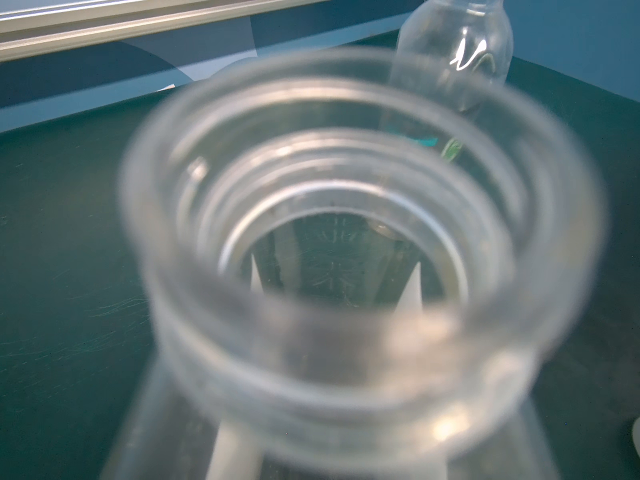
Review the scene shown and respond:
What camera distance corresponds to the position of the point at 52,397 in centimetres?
15.0

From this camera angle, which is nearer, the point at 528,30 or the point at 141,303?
the point at 141,303

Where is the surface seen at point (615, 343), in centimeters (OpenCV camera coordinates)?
(19.0, 6.2, 16.8)

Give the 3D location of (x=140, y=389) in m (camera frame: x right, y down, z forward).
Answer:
(-0.104, 0.081, 0.152)

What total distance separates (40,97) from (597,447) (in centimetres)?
58.3

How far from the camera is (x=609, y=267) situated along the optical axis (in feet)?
0.67

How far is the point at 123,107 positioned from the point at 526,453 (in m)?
0.47

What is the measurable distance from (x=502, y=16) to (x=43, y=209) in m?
0.35

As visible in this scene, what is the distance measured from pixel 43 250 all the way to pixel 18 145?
0.16 metres

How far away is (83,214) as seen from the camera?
0.23m

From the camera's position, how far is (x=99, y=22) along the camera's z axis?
307 mm

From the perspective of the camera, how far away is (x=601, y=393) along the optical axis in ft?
0.49

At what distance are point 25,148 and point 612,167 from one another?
602 millimetres

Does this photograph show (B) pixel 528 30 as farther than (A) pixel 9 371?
Yes

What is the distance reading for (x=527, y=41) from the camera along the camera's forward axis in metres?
0.46

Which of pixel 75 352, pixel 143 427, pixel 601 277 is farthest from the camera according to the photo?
pixel 601 277

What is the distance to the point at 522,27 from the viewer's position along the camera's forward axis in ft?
1.51

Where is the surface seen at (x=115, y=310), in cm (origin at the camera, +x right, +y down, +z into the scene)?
(-13.8, 4.5, 18.0)

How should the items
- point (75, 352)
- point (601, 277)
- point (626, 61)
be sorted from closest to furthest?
point (75, 352) < point (601, 277) < point (626, 61)

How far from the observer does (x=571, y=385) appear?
0.15 meters

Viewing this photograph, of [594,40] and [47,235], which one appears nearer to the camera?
[47,235]

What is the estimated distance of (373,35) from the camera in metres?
0.51

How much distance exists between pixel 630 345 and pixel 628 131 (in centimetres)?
28.4
